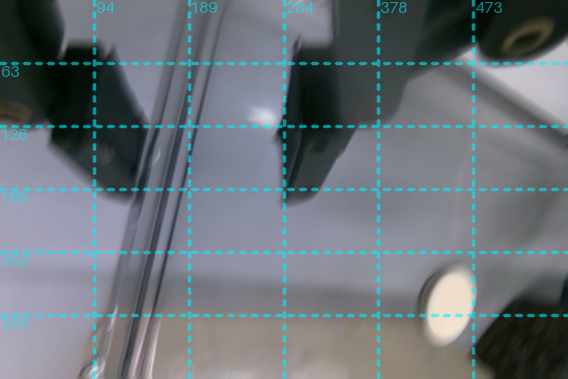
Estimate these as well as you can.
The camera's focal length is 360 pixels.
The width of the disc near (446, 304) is 4.1 cm.
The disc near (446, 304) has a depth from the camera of 26.0 cm.
